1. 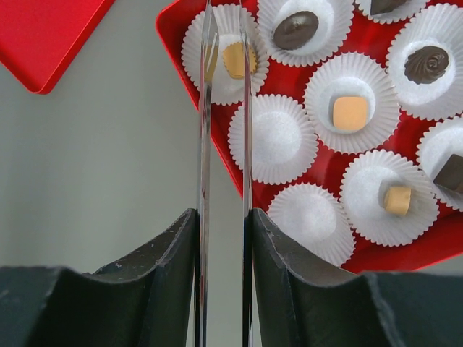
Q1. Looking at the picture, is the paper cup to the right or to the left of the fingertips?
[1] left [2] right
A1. [2] right

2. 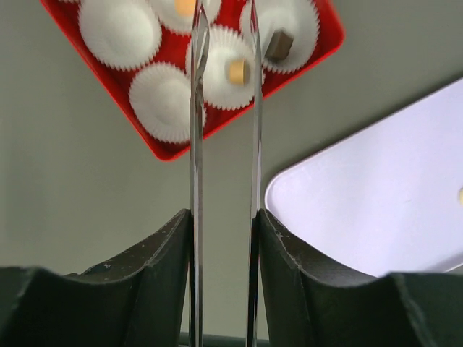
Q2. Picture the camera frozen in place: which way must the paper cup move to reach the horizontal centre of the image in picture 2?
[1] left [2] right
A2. [2] right

